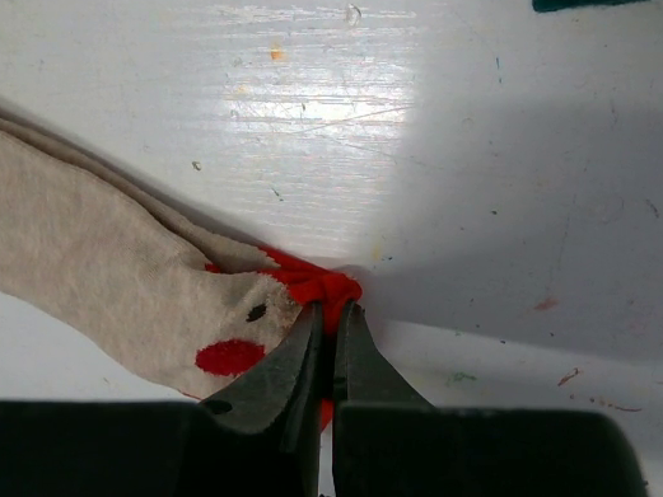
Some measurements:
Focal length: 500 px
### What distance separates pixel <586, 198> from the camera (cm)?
11.0 cm

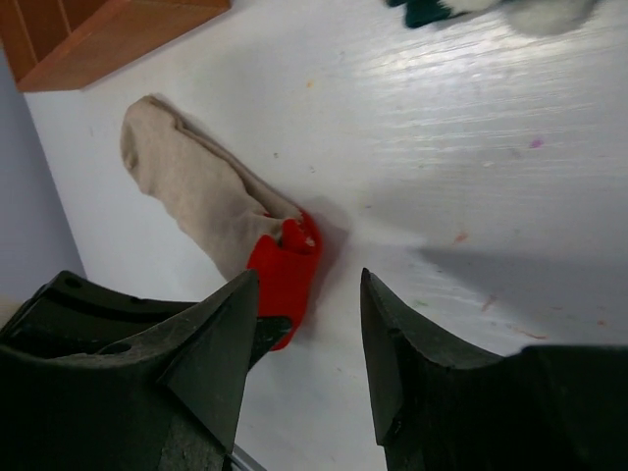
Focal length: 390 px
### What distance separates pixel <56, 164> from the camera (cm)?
51.0 cm

